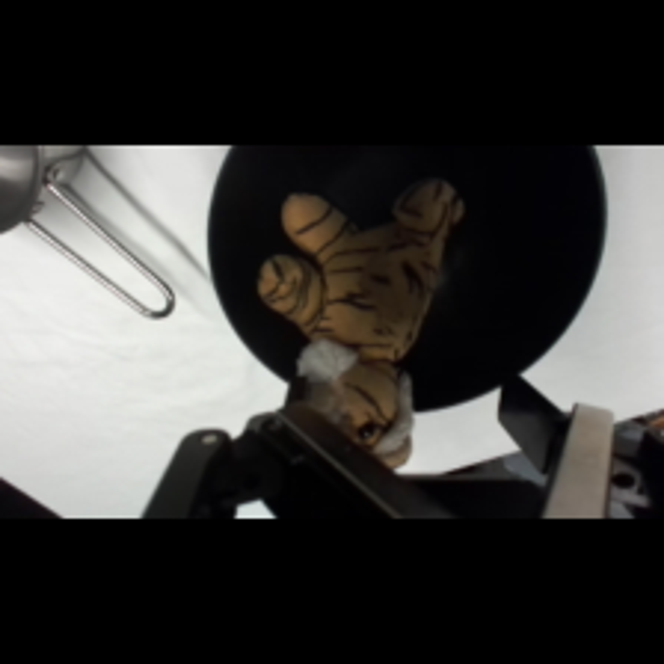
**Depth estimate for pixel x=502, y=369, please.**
roughly 197 millimeters

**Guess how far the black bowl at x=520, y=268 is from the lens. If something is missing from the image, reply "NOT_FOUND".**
roughly 194 millimeters

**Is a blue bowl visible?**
no

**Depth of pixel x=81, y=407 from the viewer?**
roughly 331 millimeters

